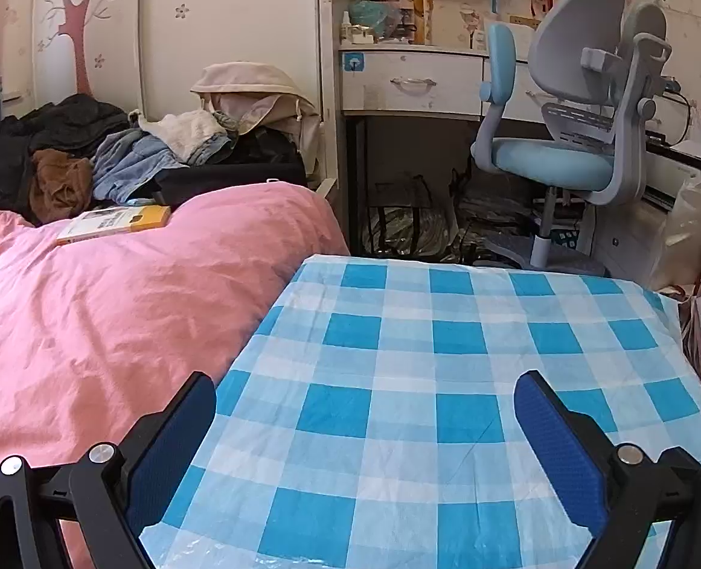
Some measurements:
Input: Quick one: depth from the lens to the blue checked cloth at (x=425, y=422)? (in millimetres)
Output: 288 millimetres
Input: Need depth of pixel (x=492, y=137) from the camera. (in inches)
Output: 29.7 inches
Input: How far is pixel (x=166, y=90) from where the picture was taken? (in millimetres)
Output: 974 millimetres
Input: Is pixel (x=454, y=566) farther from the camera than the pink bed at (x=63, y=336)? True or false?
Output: false
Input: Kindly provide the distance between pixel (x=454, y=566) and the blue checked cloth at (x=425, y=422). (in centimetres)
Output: 12.8 centimetres
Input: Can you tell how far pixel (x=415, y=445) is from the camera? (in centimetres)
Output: 26.8 centimetres
